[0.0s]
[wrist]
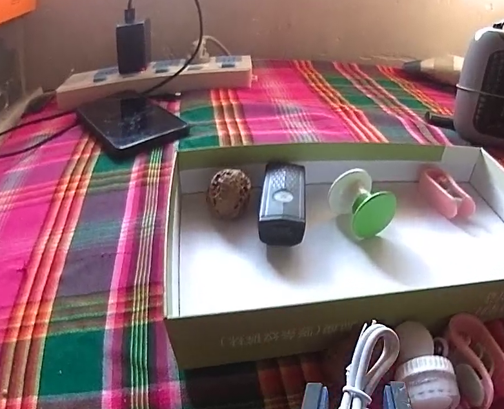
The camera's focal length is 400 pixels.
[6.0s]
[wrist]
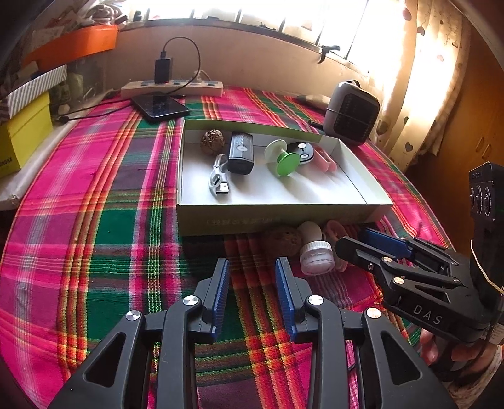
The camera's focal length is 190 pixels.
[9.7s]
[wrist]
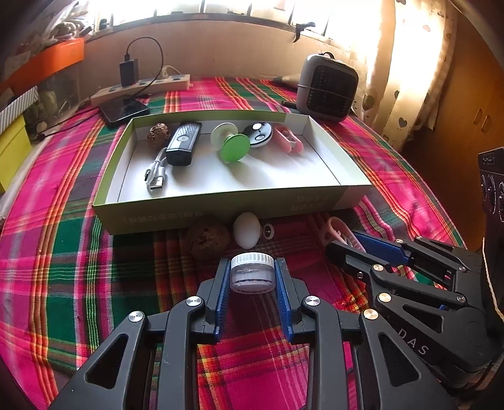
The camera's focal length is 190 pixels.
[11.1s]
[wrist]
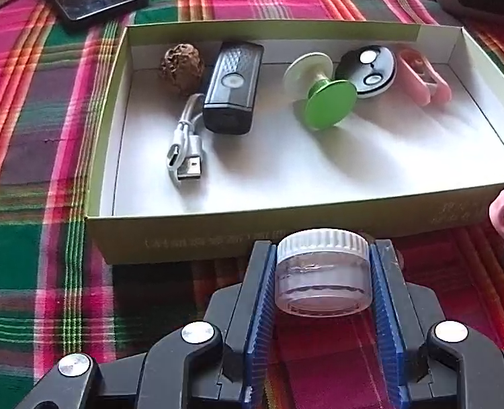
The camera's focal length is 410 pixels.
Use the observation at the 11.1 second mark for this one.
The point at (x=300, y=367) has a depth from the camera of 15.8 cm.
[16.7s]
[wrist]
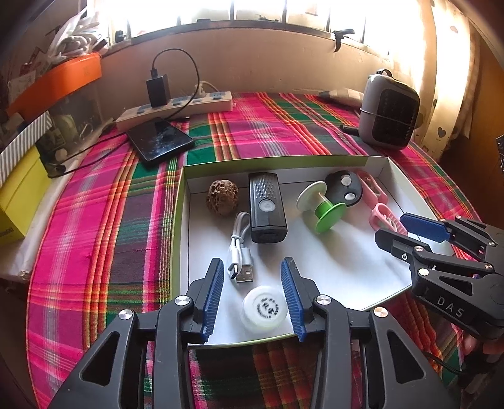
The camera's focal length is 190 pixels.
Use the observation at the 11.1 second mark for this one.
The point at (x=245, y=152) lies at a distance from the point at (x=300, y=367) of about 11.6 cm.
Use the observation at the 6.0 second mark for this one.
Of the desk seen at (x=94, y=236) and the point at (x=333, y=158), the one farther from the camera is the point at (x=333, y=158).
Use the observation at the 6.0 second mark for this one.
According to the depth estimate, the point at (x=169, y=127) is 25.3 cm from the camera.
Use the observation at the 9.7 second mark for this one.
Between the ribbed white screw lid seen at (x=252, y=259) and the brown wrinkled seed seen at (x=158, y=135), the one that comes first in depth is the ribbed white screw lid.
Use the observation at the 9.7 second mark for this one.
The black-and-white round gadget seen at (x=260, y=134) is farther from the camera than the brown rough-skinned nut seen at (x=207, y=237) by 9.4 cm.
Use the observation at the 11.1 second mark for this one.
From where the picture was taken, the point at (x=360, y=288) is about 10.5 cm away.
